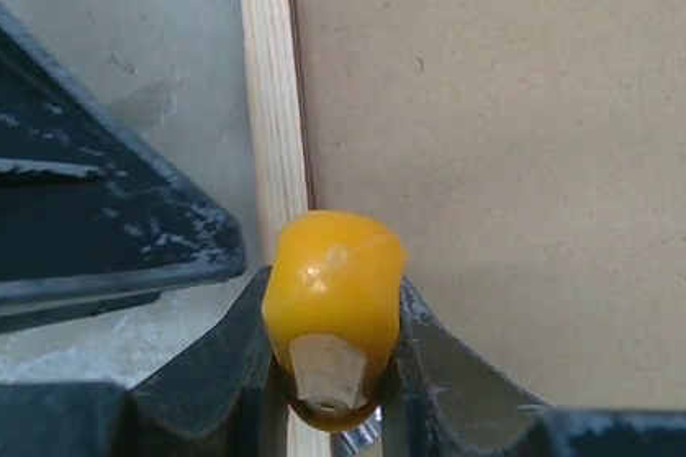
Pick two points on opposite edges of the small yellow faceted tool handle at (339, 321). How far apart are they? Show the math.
Actual size ≈ 1.9 cm
Edges: (262, 303), (396, 335)
Size in pixels = √((396 − 262)² + (335 − 303)²) = 138 px
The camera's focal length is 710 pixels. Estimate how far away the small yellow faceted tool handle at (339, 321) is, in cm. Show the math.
Distance = focal length × actual size ÷ size in pixels = 710 × 1.9 ÷ 138 = 9.8 cm
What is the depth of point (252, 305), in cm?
11.7
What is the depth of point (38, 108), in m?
0.133
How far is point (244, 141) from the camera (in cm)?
21.4
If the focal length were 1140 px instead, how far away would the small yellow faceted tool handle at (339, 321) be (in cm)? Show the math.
Distance = focal length × actual size ÷ size in pixels = 1140 × 1.9 ÷ 138 = 15.7 cm
